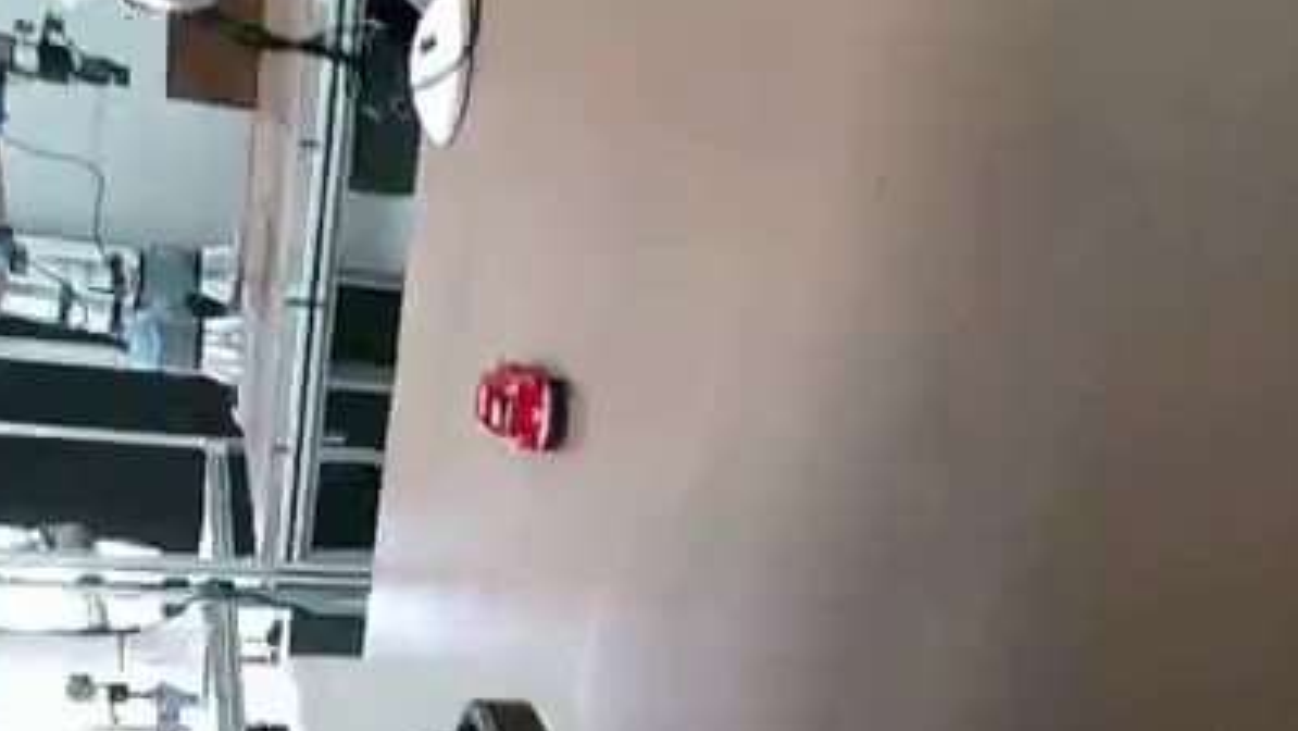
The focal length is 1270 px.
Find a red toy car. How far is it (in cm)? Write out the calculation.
Location: (523, 403)
Edge pixels: (523, 363), (523, 448)
Span in pixels = 448 - 363 = 85 px
Real span ≈ 5.4 cm
Distance from the camera = focal length × real span / span in pixels = 1270 × 5.4 / 85 = 80.7 cm
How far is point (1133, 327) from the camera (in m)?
0.314
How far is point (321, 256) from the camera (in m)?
2.014
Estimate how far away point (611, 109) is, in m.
0.707
